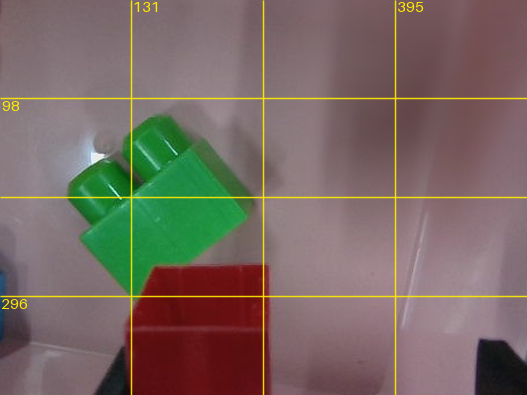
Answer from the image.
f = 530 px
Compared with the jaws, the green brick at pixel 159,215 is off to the left.
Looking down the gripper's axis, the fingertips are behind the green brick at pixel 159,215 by 6.4 centimeters.
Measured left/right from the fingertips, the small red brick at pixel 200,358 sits 2.8 centimeters left.
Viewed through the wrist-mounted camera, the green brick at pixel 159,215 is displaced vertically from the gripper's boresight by 2.9 centimeters up.
